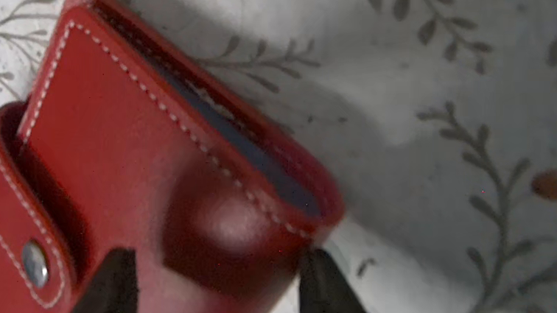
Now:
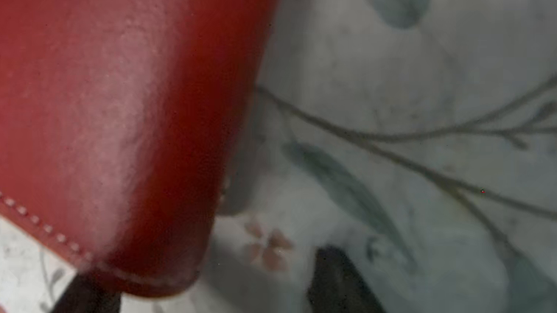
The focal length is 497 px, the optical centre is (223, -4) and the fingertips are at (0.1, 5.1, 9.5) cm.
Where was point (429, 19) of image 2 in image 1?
[352, 291]
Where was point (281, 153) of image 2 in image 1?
out of view
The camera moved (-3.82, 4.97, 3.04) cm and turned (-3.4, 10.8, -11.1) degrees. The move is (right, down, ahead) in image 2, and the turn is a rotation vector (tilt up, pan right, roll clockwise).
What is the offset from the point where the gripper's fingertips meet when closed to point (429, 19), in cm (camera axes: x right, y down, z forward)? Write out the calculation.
In image 1: (352, 291)
Lens distortion: small, but non-square pixels can throw off triangulation
Depth ≈ 8.3 cm
Right of the camera = (x - centre x) * depth / focal length = (429 - 223) * 8.3 / 497 = 3.4 cm
Down from the camera = (y - centre y) * depth / focal length = (19 - (-4)) * 8.3 / 497 = 0.4 cm
Offset = (right, down, depth) - fingertips = (3.4, 0.4, 8.3) - (0.1, 5.1, 9.5) = (3.3, -4.7, -1.2) cm
Between the fingers? no
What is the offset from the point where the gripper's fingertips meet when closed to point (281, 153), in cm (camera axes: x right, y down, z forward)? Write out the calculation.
In image 1: out of view, so can't triangulate
Depth ≈ 9.4 cm
Right of the camera ≈ 1.1 cm
Down from the camera ≈ 2.8 cm
Offset = (right, down, depth) - fingertips = (1.1, 2.8, 9.4) - (0.1, 5.1, 9.5) = (1.0, -2.3, -0.1) cm
Between the fingers? no
